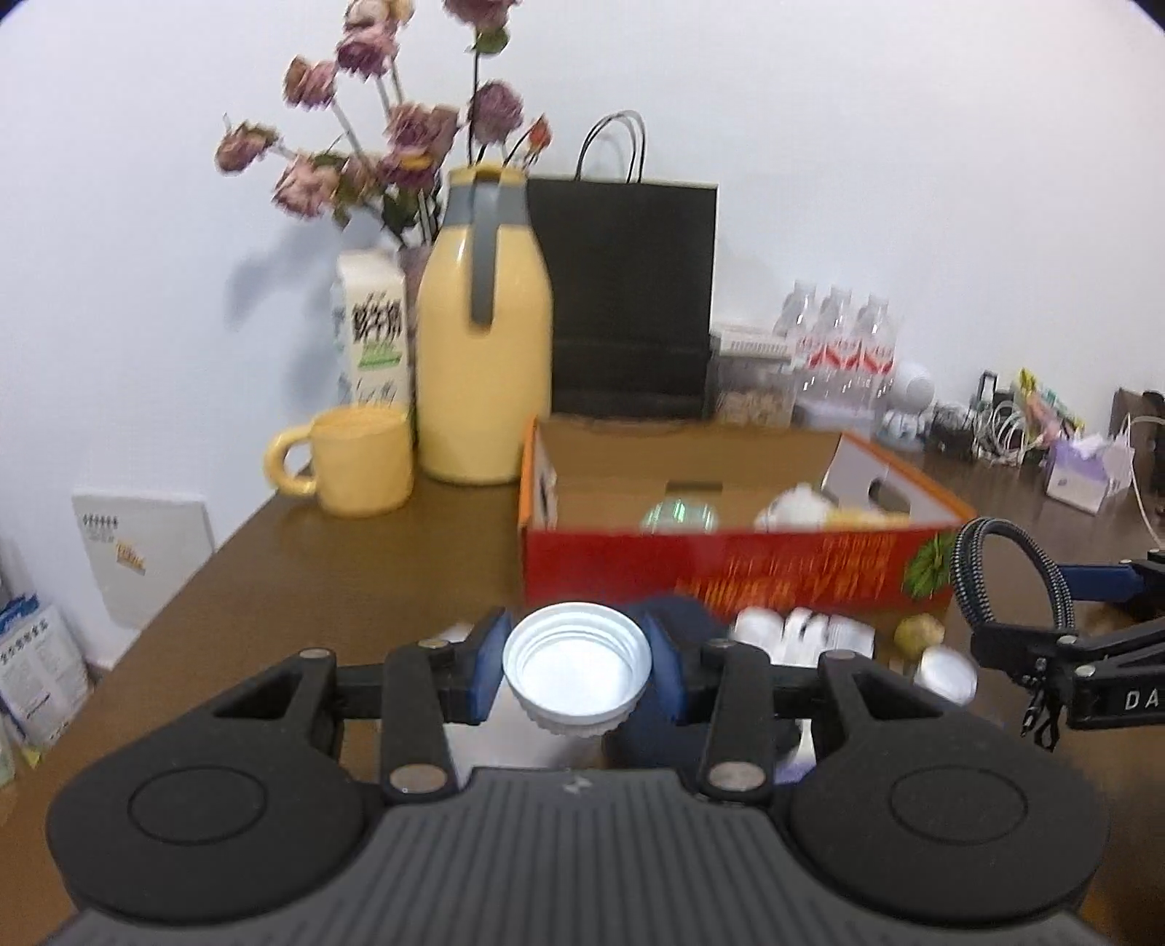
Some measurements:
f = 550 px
(1) If you scanned the image starting at its right edge, which would you reach last, the white ribbed plastic cap at pixel (576, 669) or the glossy yellow mug?
Solution: the glossy yellow mug
(2) If a photographer sorted just the white ribbed plastic cap at pixel (576, 669) and the glossy yellow mug into near and far layers, would the white ribbed plastic cap at pixel (576, 669) go in the background or the foreground?
Solution: the foreground
(3) If you stood where the camera is, facing the same way, which way, right or left, would you turn your head to look straight at the glossy yellow mug?
Solution: left
(4) The milk carton at pixel (370, 328) sits toward which compass direction, west or east, if this photo was taken with the camera level and looking south?
Solution: east
